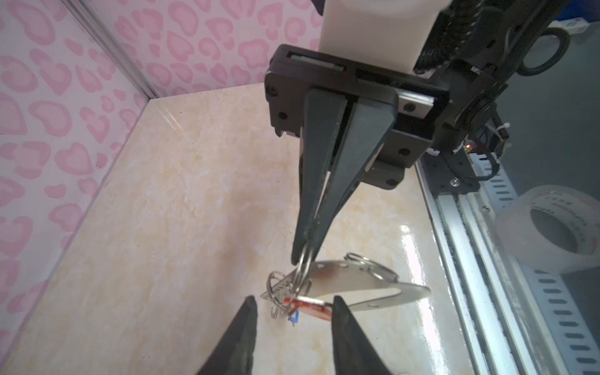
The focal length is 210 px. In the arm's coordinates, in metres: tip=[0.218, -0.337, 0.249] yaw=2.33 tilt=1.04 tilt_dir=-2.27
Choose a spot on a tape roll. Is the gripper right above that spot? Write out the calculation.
Tape roll: at (523, 246)
Spot straight below the gripper: (323, 322)
Gap right in the image ≈ 0.273 m
Gap up in the image ≈ 0.076 m
Image right, in the arm's axes = (cos(yaw), sin(yaw)) = (cos(2.33), sin(2.33)) = (-0.688, 0.725)
Image up, in the arm's axes = (-sin(yaw), cos(yaw)) = (-0.725, -0.688)
Move = gap right * image right + gap up * image up = 0.273 * (-0.688, 0.725) + 0.076 * (-0.725, -0.688) = (-0.243, 0.146) m
Target = tip + move = (0.218, -0.337) + (-0.243, 0.146) = (-0.025, -0.191) m
Length of the move = sqrt((-0.243)^2 + 0.146^2) = 0.283 m
Lined up (within 0.02 m)? 0.283 >= 0.02, so no
